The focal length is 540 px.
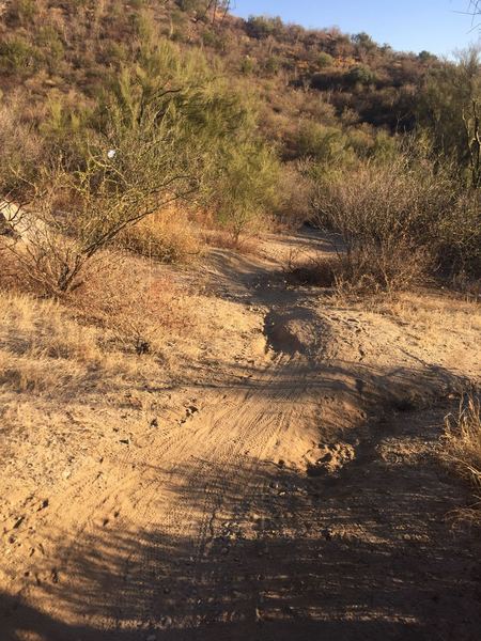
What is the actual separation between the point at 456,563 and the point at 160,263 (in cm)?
799

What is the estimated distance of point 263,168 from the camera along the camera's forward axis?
15695 mm

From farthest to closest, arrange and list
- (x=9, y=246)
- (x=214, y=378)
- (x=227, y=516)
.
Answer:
1. (x=9, y=246)
2. (x=214, y=378)
3. (x=227, y=516)

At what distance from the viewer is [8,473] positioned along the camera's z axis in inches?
144

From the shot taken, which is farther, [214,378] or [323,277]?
[323,277]

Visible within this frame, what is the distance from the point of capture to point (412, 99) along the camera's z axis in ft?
124

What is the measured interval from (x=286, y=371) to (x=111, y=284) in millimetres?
2818

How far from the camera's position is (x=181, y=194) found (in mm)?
8672

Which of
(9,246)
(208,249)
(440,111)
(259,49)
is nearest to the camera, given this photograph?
(9,246)

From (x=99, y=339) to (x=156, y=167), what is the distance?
377 cm

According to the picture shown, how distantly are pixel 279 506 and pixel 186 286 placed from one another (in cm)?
562

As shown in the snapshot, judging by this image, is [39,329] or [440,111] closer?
[39,329]

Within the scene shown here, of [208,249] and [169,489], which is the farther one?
[208,249]

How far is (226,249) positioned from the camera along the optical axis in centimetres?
1285

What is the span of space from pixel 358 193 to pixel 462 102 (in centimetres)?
1693

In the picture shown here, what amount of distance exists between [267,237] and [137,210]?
27.4 ft

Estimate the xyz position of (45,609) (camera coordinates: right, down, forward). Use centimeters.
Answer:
(-107, 158, 294)

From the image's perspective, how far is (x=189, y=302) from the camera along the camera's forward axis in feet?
25.9

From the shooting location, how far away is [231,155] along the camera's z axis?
15477 mm

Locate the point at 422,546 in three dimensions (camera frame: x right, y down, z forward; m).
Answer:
(1.12, 1.39, 3.31)

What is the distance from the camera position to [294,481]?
13.6 ft

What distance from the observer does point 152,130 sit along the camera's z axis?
10.4m

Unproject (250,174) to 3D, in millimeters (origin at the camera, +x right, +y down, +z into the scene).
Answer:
(272, -3904, 14391)
